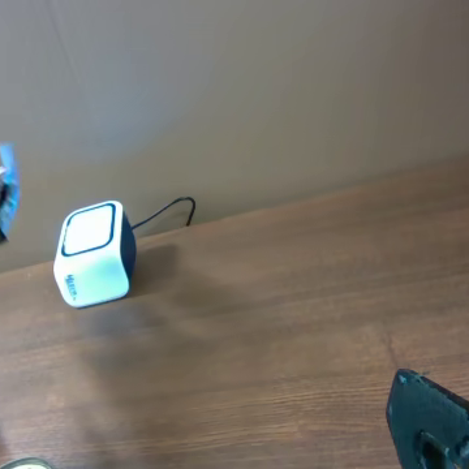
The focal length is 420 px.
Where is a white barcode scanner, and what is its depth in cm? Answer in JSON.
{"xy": [98, 242], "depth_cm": 51.8}
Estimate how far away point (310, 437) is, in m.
0.28
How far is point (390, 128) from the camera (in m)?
0.57
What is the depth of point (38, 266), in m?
0.70
